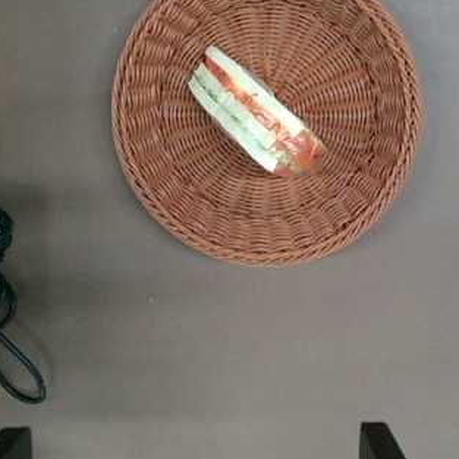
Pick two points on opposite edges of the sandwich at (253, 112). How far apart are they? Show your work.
Actual size ≈ 5.1 cm
Edge pixels: (230, 136), (272, 95)
Apparent size = √((272 − 230)² + (136 − 95)²) = 59 px
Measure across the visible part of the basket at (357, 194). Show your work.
Actual size ≈ 29.0 cm
Edge pixels: (112, 109), (420, 109)
Apparent size = 420 − 112 = 308 px
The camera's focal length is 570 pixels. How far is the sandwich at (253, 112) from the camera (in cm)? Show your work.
Depth = focal length × actual size ÷ apparent size = 570 × 5.1 ÷ 59 = 49.3 cm
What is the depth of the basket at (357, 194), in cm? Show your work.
Depth = focal length × actual size ÷ apparent size = 570 × 29.0 ÷ 308 = 53.7 cm
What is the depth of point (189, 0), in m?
0.522
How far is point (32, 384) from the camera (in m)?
0.656
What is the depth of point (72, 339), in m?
0.643
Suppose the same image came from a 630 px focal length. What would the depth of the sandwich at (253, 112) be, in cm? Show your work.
Depth = focal length × actual size ÷ apparent size = 630 × 5.1 ÷ 59 = 54.5 cm
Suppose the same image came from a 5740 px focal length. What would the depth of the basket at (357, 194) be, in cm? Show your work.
Depth = focal length × actual size ÷ apparent size = 5740 × 29.0 ÷ 308 = 540.5 cm
